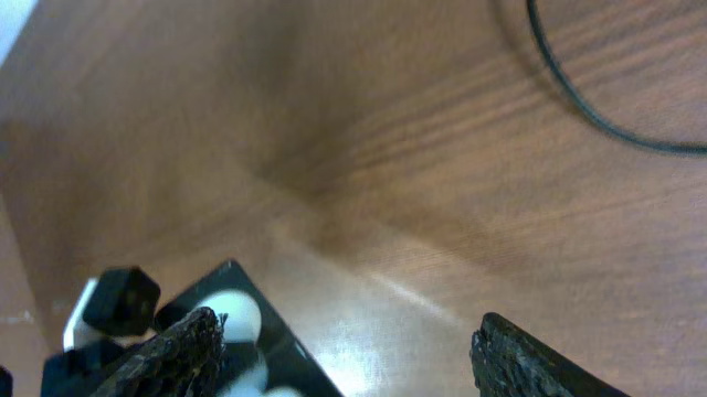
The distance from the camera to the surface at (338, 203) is 297 millimetres.
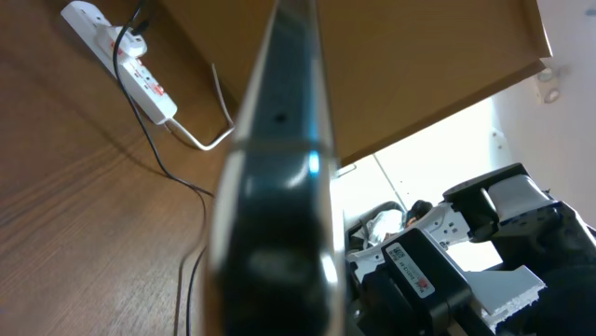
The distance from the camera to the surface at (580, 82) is 2604 millimetres.
